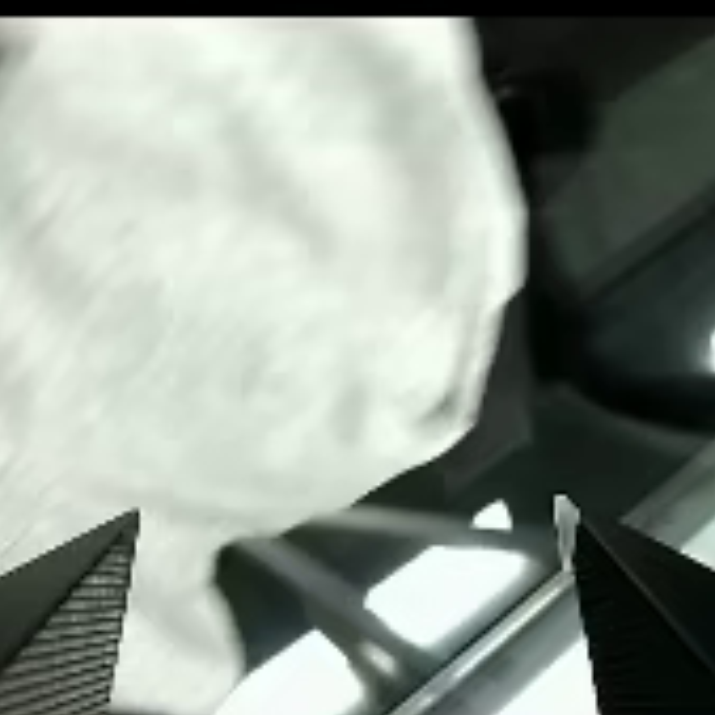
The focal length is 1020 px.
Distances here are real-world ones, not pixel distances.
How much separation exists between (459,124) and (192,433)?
15.8 cm

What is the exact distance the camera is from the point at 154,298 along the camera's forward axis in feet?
1.10

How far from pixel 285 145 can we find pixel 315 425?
0.336 ft

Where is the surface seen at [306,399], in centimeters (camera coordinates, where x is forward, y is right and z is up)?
(37.6, -1.9, -1.6)

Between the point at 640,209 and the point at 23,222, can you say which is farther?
the point at 640,209

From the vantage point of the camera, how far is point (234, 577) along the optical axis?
0.38 meters

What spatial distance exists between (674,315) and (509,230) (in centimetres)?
11.7

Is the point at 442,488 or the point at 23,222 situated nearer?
the point at 23,222

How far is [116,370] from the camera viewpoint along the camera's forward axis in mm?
333

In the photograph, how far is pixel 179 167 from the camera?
334 mm

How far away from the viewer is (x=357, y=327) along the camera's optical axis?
0.38m

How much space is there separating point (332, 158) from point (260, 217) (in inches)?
1.43

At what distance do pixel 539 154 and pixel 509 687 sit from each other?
0.24m

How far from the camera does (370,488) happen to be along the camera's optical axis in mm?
399

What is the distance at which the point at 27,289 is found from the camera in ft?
1.02

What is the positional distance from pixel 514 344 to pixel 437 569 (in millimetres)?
101

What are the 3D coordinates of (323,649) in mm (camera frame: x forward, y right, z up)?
(407, -14, -118)

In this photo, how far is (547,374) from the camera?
44.6 centimetres

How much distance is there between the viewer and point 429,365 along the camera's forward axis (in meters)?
0.41

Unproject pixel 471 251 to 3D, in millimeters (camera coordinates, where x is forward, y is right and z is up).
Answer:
(408, 46, 42)
